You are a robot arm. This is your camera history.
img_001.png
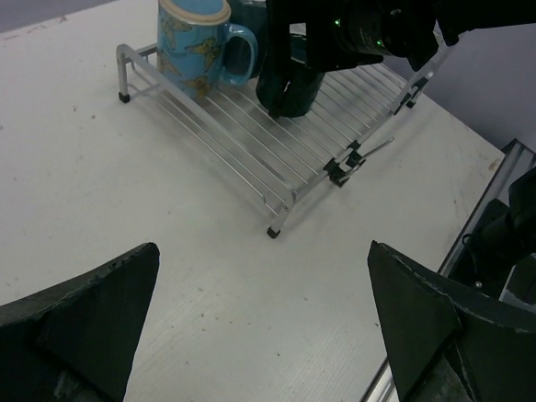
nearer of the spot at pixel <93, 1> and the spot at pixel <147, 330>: spot at pixel <147, 330>
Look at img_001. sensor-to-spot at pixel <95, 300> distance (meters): 0.10
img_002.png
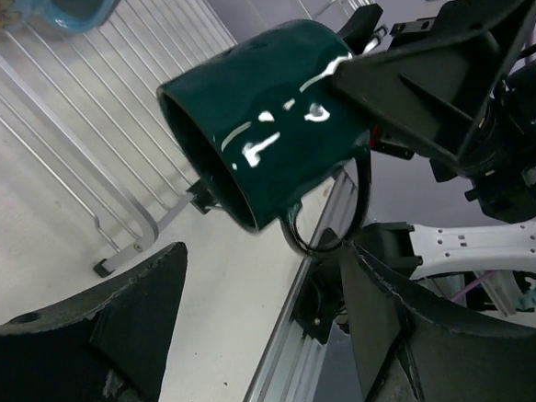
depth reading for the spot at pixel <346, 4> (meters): 0.40
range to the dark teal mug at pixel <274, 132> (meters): 0.16
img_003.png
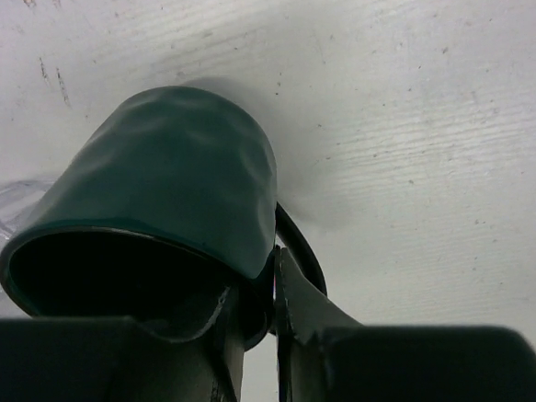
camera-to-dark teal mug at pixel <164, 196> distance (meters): 0.10
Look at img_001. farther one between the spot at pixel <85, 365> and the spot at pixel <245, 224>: spot at pixel <245, 224>
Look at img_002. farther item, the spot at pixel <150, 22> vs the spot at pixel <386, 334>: spot at pixel <150, 22>
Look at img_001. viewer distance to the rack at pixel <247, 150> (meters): 0.42
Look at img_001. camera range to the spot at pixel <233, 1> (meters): 0.46
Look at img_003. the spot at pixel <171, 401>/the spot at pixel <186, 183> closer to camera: spot at pixel <171, 401>
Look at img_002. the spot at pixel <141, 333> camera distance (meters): 0.10
